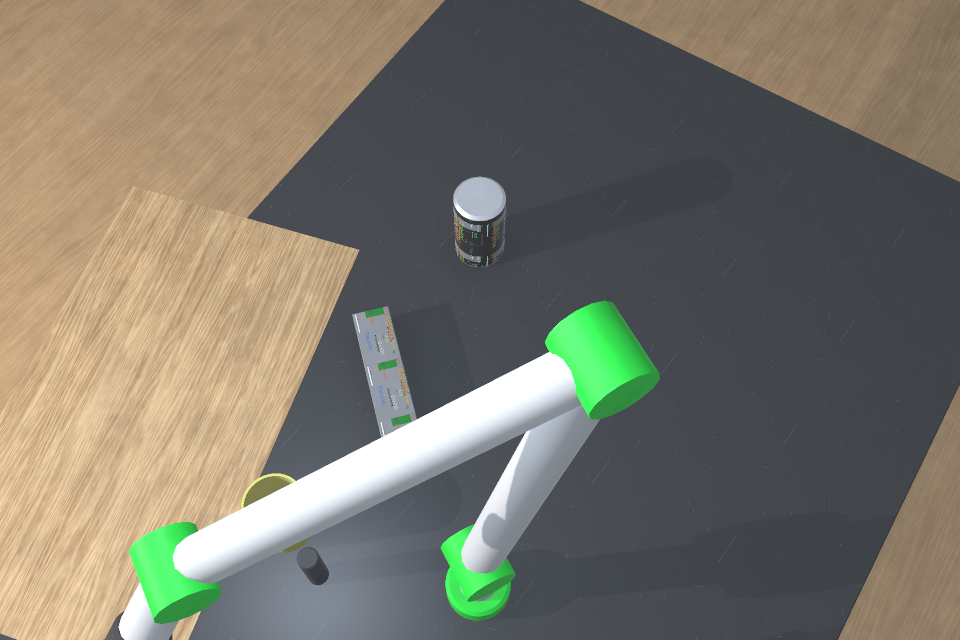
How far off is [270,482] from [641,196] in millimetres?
636

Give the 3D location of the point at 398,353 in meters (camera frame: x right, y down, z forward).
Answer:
(-0.101, 0.042, 1.223)

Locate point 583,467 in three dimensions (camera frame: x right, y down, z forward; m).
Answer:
(0.125, 0.179, 1.194)

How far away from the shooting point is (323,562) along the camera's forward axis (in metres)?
1.100

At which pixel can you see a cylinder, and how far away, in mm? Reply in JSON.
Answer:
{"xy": [312, 566], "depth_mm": 1058}

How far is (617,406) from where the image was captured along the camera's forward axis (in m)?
0.675

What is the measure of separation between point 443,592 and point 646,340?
41.0 cm

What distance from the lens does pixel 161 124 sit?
2.205m

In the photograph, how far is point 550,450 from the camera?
0.749 metres

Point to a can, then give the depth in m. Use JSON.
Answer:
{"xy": [479, 221], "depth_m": 1.216}

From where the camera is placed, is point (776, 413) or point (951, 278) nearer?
point (776, 413)

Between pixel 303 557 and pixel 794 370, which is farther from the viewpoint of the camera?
pixel 794 370

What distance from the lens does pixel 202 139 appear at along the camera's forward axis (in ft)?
7.174

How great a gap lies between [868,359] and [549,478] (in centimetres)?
64.9

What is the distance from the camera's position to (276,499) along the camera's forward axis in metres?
0.746

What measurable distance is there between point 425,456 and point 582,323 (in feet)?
0.487

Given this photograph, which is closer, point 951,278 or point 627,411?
point 627,411

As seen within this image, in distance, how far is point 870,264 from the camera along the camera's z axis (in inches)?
52.06

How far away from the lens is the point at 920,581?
1.747 meters
